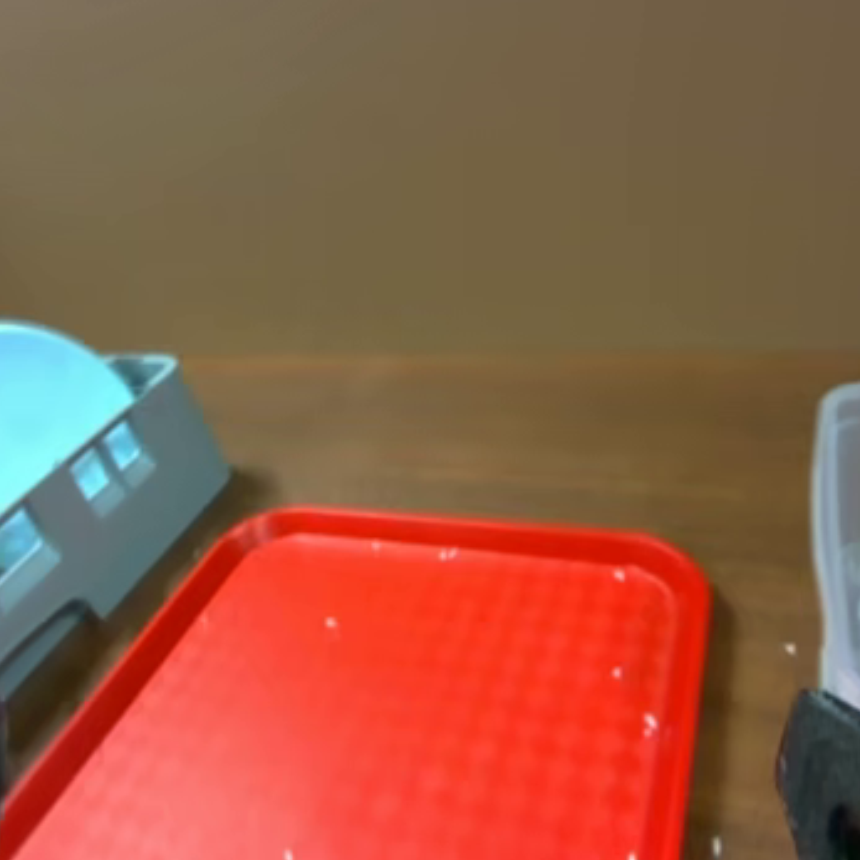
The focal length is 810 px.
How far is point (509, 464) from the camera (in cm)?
55.1
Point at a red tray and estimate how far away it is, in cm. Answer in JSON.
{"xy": [392, 705], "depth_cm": 39.7}
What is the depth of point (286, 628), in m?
0.460
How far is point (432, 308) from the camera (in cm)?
69.5
